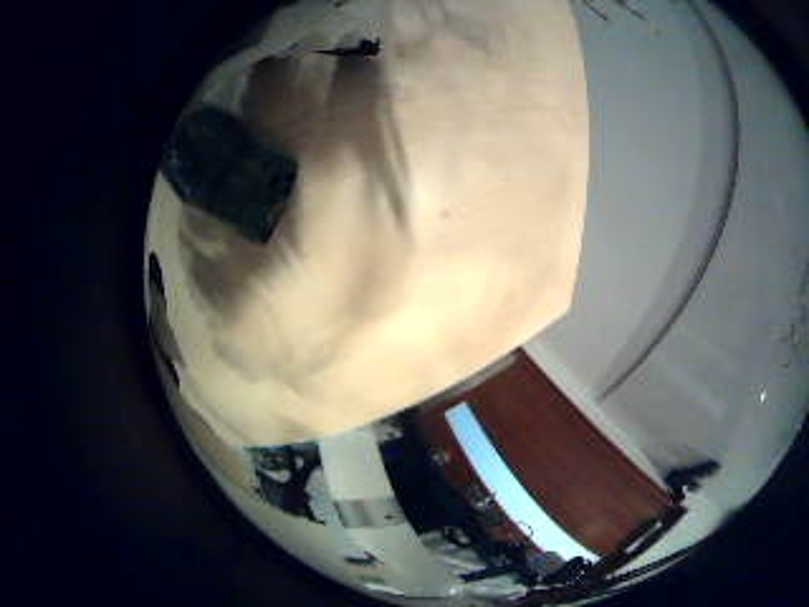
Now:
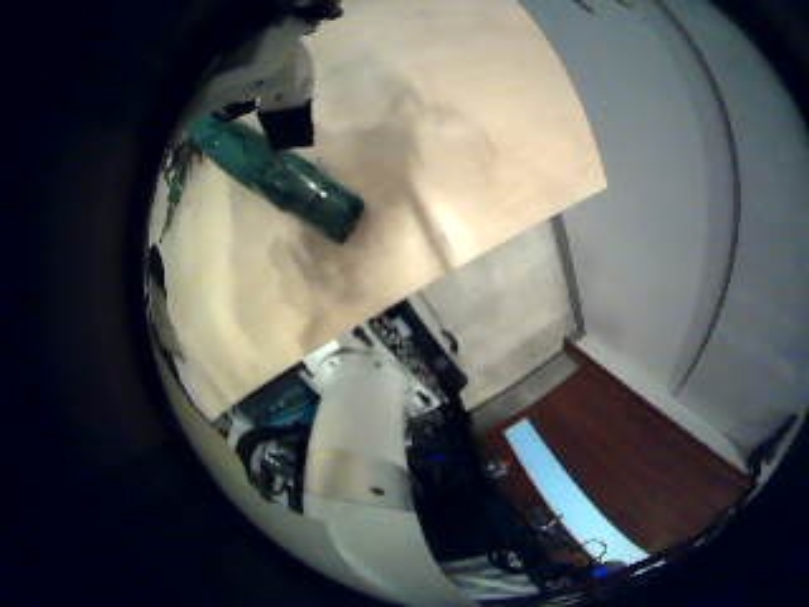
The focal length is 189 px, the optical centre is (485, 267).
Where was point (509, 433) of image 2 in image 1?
[449, 414]
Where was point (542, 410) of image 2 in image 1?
[480, 397]
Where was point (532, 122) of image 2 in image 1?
[518, 285]
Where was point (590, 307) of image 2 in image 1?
hidden
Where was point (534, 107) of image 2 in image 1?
[528, 266]
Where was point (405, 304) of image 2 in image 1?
hidden
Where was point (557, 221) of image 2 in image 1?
hidden
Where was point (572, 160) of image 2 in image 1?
[545, 303]
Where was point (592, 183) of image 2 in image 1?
[556, 312]
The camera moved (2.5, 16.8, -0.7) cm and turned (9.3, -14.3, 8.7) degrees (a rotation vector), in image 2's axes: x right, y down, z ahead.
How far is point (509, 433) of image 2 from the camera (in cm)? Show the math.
In image 1: (449, 414)
Lens distortion: too large to triangulate
Depth ≈ 98.4 cm
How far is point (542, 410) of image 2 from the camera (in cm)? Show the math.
In image 1: (480, 397)
Lens distortion: too large to triangulate
Depth ≈ 104.8 cm
